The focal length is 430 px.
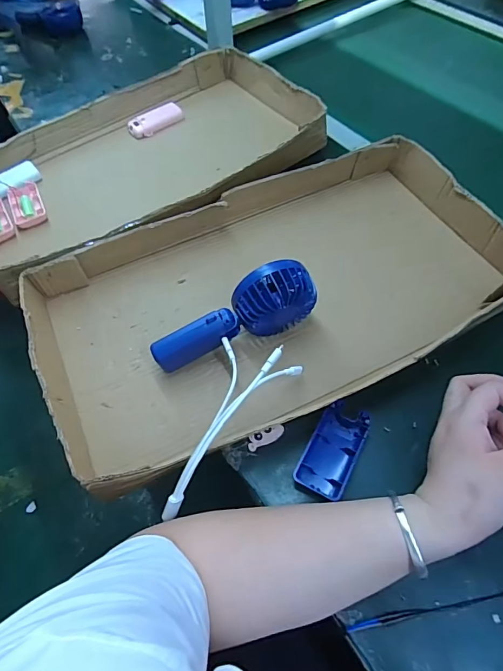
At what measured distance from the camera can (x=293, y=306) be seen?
0.453 m

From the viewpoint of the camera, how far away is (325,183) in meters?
0.601

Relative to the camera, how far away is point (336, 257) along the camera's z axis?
54.8 centimetres

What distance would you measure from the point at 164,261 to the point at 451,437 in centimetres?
38.7

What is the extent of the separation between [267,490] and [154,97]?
669mm

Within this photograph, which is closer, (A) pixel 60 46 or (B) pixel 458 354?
(B) pixel 458 354

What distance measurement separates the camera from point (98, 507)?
1088mm

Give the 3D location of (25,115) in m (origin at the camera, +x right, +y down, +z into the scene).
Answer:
(-0.413, -0.400, 0.769)

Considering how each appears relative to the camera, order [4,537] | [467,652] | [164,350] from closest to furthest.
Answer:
[467,652] → [164,350] → [4,537]

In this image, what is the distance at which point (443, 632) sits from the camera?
0.337 m

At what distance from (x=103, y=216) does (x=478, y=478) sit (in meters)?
0.570

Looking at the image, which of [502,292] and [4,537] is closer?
[502,292]

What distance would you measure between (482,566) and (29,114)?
0.936 metres

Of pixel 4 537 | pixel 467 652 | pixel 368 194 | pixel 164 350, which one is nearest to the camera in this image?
pixel 467 652

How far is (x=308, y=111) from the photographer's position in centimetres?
64.8

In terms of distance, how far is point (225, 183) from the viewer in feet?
1.824

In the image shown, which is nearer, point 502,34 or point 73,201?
point 73,201

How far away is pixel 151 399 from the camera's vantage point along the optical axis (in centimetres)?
45.5

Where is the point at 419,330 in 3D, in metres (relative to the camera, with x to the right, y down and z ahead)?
(0.183, -0.005, 0.475)

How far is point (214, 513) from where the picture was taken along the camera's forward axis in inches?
13.59

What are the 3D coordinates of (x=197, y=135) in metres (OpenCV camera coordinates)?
(-0.090, -0.326, 0.703)

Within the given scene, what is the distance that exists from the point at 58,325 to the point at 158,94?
1.534 feet

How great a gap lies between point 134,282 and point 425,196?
0.399m
